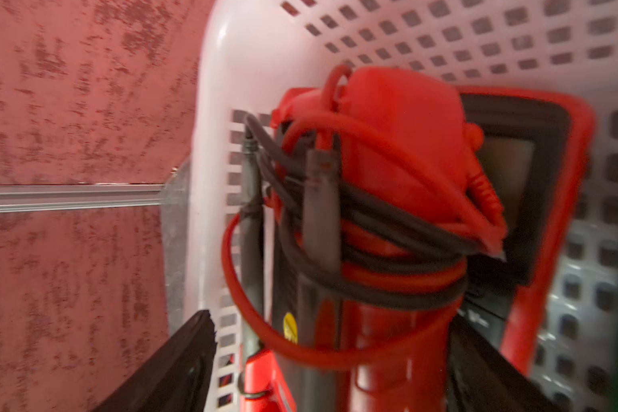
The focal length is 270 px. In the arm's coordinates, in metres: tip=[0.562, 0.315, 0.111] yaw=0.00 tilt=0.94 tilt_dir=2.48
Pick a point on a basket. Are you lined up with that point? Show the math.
Basket: at (584, 18)
Spot straight below the gripper: (434, 275)
Error right in the image: about 0.067 m
Error up in the image: about 0.098 m
Image right, in the arm's axes = (cos(yaw), sin(yaw)) = (cos(0.00), sin(0.00)) = (1.000, 0.000)
Image up, in the arm's axes = (-sin(yaw), cos(yaw)) = (0.000, 1.000)
Move = error right * image right + error up * image up = 0.067 * (1.000, 0.000) + 0.098 * (0.000, 1.000) = (0.067, 0.098) m
New position = tip + move = (0.562, 0.315) + (0.067, 0.098) = (0.629, 0.413) m
Length of the move = sqrt(0.067^2 + 0.098^2) = 0.119 m
Lined up (within 0.02 m)? 0.119 >= 0.02, so no
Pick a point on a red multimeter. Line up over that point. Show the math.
Red multimeter: at (536, 124)
Spot straight below the gripper: (434, 275)
Error right in the image: about 0.053 m
Error up in the image: about 0.068 m
Image right, in the arm's axes = (cos(yaw), sin(yaw)) = (cos(0.00), sin(0.00)) = (1.000, 0.000)
Image up, in the arm's axes = (-sin(yaw), cos(yaw)) = (0.000, 1.000)
Move = error right * image right + error up * image up = 0.053 * (1.000, 0.000) + 0.068 * (0.000, 1.000) = (0.053, 0.068) m
New position = tip + move = (0.562, 0.315) + (0.053, 0.068) = (0.615, 0.383) m
Length of the move = sqrt(0.053^2 + 0.068^2) = 0.086 m
Already lined up (within 0.02 m)? 0.086 >= 0.02, so no
